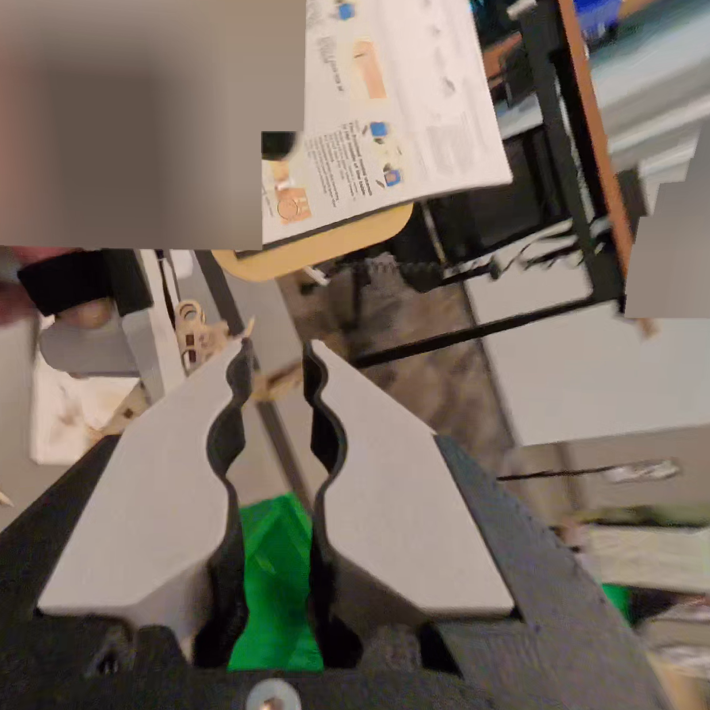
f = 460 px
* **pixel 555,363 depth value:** 15.4 ft
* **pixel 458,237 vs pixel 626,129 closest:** pixel 458,237
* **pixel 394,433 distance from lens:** 0.3 ft
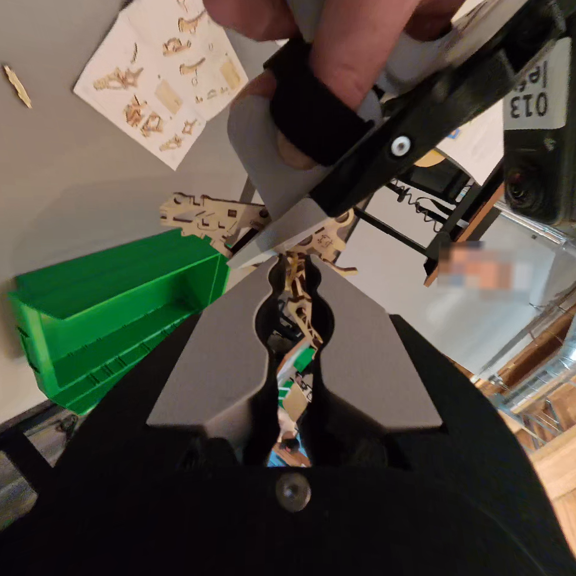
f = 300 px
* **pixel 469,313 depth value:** 14.3 ft
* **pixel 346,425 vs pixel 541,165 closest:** pixel 346,425
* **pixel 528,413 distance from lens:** 11.5 ft
